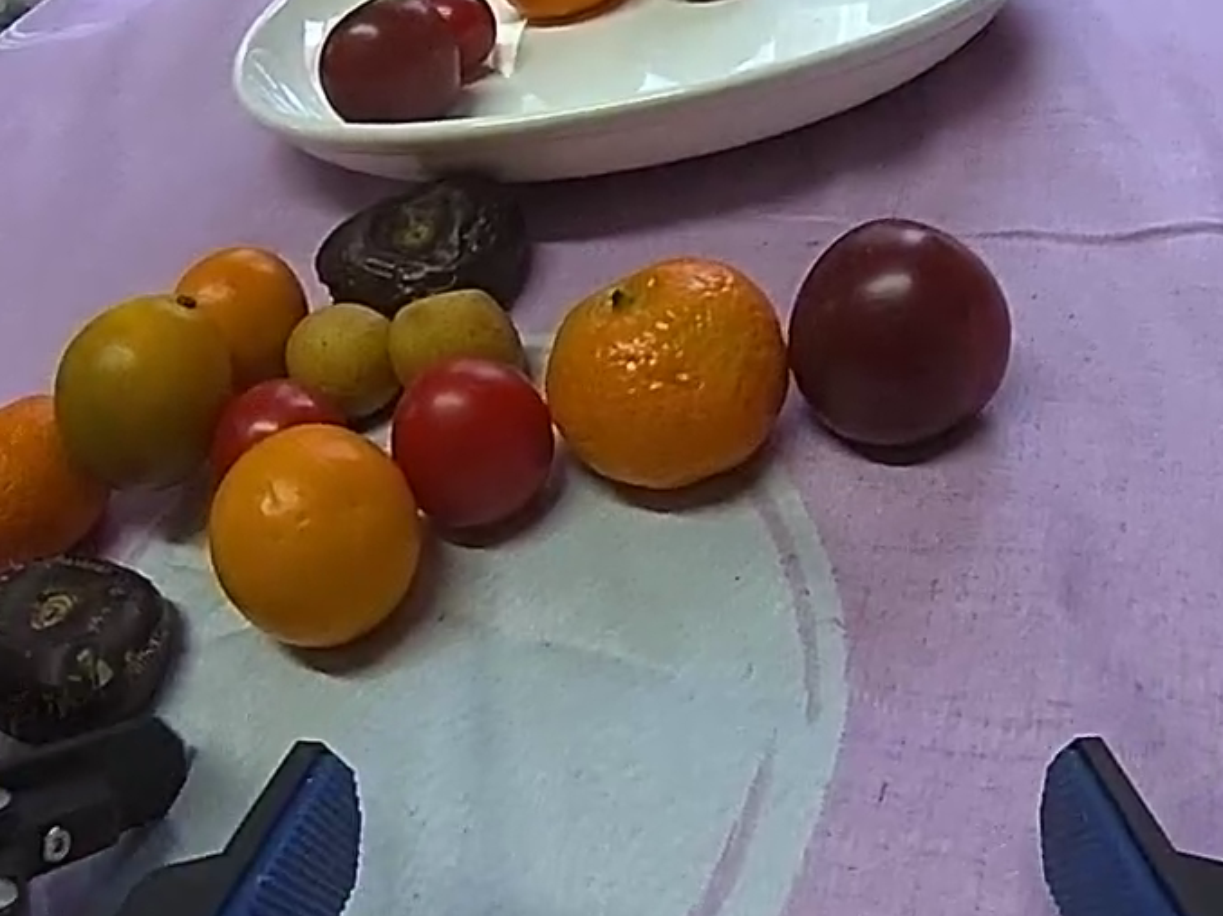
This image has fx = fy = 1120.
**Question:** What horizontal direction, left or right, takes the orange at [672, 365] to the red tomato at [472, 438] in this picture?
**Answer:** left

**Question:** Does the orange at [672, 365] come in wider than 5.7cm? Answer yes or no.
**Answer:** no

